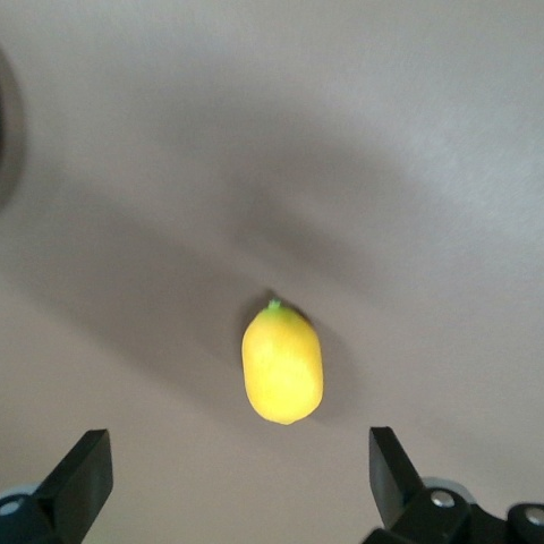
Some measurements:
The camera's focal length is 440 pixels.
A grasp on the lemon at (281, 346) requires a jaw opening of about 6 cm.
End to end, the lemon at (281, 346) spans about 9 cm.
